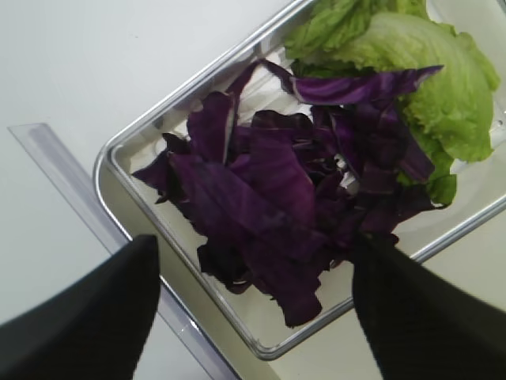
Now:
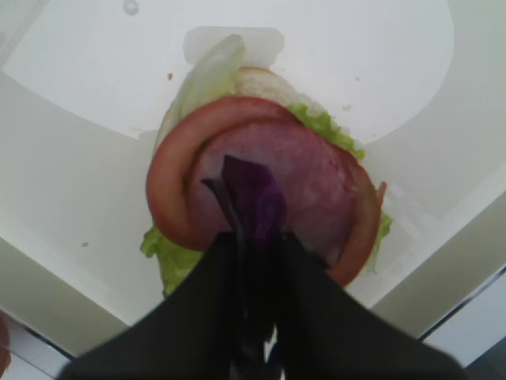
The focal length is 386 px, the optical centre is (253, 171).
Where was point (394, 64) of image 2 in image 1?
out of view
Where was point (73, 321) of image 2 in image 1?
out of view
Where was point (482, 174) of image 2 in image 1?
out of view
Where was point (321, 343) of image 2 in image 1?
on the gripper
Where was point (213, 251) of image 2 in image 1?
on the gripper
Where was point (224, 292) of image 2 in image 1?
on the gripper
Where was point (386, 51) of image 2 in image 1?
out of view
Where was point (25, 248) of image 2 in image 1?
out of view
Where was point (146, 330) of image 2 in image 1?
on the gripper
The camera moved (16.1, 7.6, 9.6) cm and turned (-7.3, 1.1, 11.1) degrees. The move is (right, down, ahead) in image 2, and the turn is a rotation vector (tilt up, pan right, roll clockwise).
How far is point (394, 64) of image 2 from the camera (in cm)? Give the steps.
Same point in image 1: out of view, so can't triangulate
Estimated depth ~ 15.8 cm
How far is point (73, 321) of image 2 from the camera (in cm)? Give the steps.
Same point in image 1: out of view, so can't triangulate
Estimated depth ~ 17.7 cm
